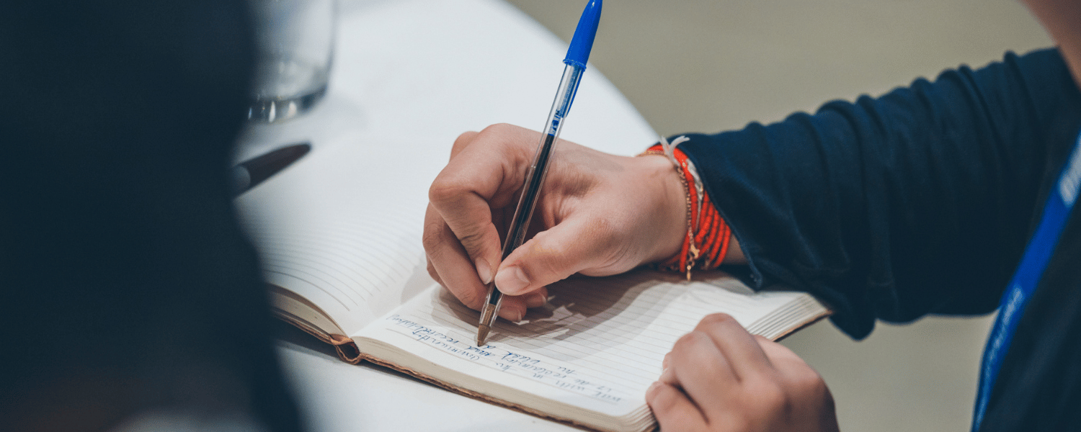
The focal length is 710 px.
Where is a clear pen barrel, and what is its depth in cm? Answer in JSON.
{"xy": [542, 158], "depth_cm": 27.2}
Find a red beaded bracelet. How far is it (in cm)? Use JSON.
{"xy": [697, 217], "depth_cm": 31.4}
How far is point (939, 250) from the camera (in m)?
0.327
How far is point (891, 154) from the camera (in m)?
0.314
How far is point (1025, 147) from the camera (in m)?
0.308
